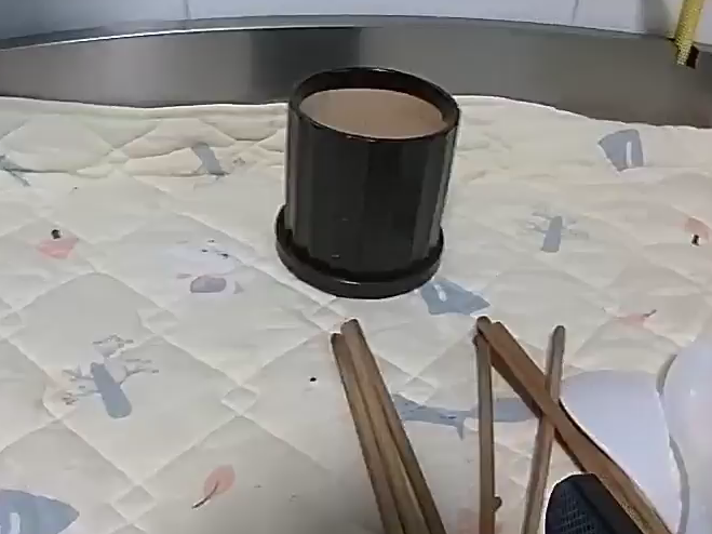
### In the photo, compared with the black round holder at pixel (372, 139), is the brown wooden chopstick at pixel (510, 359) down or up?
down

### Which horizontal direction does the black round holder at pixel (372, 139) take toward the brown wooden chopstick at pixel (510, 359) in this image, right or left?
right

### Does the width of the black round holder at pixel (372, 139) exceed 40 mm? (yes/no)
Yes.

